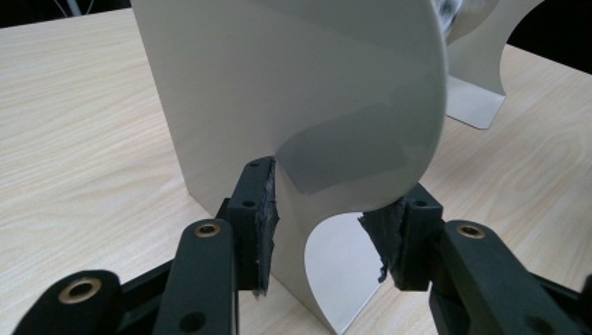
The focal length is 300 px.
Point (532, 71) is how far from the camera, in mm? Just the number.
381
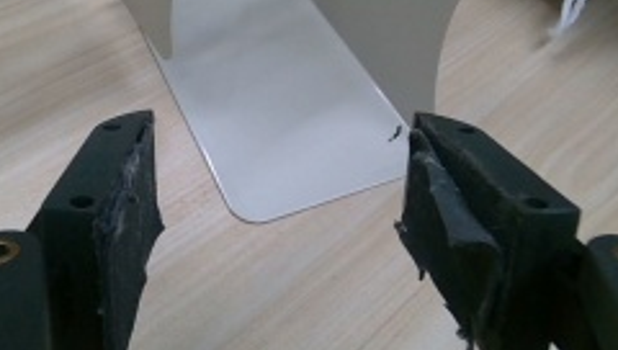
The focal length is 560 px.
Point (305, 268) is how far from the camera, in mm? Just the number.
183
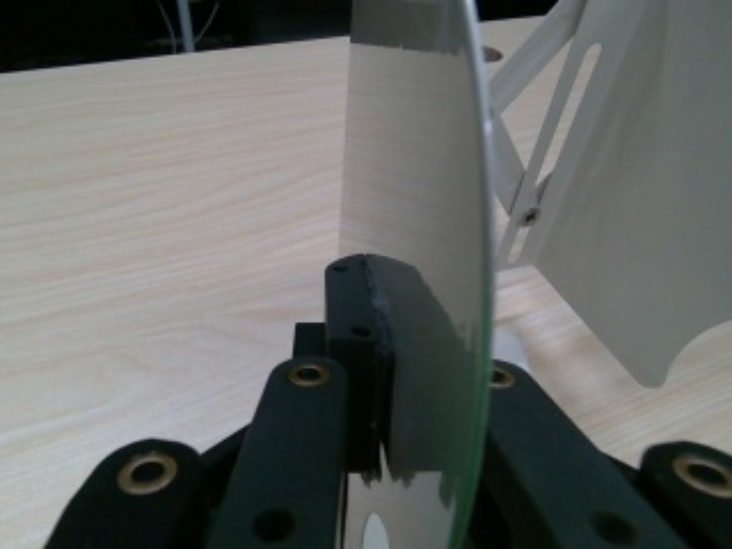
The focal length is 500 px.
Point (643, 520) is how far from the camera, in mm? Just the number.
51
